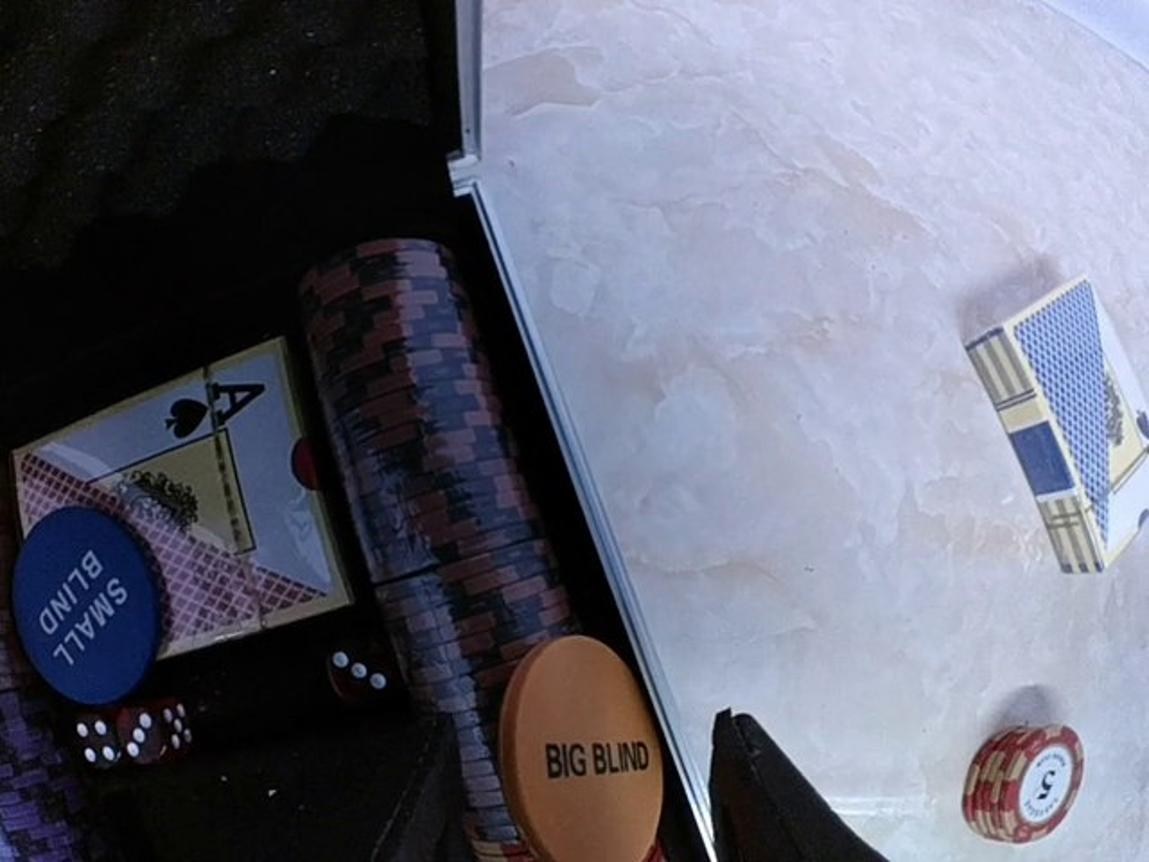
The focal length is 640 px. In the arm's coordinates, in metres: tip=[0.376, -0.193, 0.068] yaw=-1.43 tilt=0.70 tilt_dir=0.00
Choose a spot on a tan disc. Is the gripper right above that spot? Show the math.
Tan disc: pixel (580, 755)
Going straight down, the gripper lands at: (579, 735)
Gap right in the picture ≈ 0.000 m
Gap up in the picture ≈ -0.004 m
Picture right, in the arm's axes = (cos(yaw), sin(yaw)) = (cos(-1.43), sin(-1.43)) = (0.140, -0.990)
Picture up, in the arm's axes = (-sin(yaw), cos(yaw)) = (0.990, 0.140)
Move = gap right × picture right + gap up × picture up = 0.000 × (0.140, -0.990) + (-0.004) × (0.990, 0.140) = (-0.004, -0.001) m
New position = tip + move = (0.376, -0.193) + (-0.004, -0.001) = (0.372, -0.194) m
Length of the move = √((-0.004)² + (-0.001)²) = 0.004 m
Lined up (within 0.02 m)? 0.004 < 0.02, so yes
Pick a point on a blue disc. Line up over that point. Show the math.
Blue disc: pixel (85, 597)
Going straight down, the gripper lands at: (579, 735)
Gap right in the picture ≈ -0.115 m
Gap up in the picture ≈ 0.018 m
Picture right, in the arm's axes = (cos(yaw), sin(yaw)) = (cos(-1.43), sin(-1.43)) = (0.140, -0.990)
Picture up, in the arm's axes = (-sin(yaw), cos(yaw)) = (0.990, 0.140)
Move = gap right × picture right + gap up × picture up = -0.115 × (0.140, -0.990) + 0.018 × (0.990, 0.140) = (0.002, 0.116) m
New position = tip + move = (0.376, -0.193) + (0.002, 0.116) = (0.378, -0.077) m
Length of the move = √(0.002² + 0.116²) = 0.116 m
Lined up already (within 0.02 m)? 0.116 ≥ 0.02, so no
